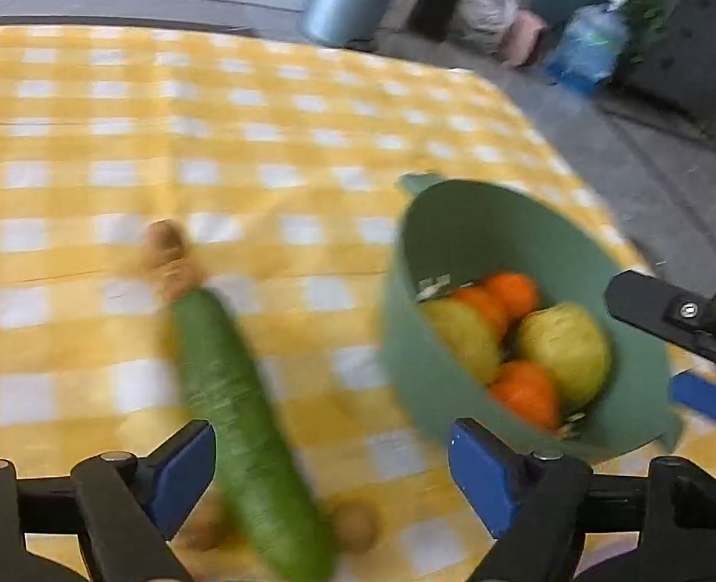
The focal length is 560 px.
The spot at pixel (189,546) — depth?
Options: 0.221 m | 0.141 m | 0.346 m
0.221 m
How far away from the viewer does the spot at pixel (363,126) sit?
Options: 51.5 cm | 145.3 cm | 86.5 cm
51.5 cm
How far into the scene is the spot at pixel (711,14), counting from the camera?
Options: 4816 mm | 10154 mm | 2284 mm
2284 mm
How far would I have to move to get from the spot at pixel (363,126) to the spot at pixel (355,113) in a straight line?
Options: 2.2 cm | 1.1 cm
2.2 cm
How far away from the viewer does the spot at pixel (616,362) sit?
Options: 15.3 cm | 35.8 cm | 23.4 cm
35.8 cm
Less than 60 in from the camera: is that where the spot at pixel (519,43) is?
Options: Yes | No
No
